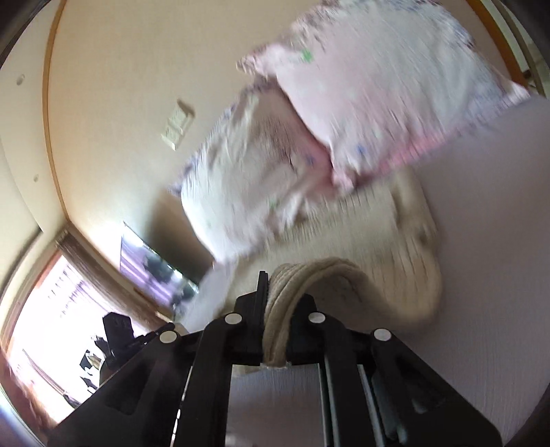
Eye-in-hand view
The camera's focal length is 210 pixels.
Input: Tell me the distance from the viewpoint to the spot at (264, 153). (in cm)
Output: Estimated at 43.4 cm.
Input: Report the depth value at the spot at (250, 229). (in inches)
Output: The spot at (250, 229) sits about 21.7 in away.
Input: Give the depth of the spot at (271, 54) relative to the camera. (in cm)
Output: That's 34.5 cm.
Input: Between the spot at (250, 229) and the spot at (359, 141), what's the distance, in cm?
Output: They're about 34.2 cm apart.
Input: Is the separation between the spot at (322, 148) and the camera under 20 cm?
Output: No.
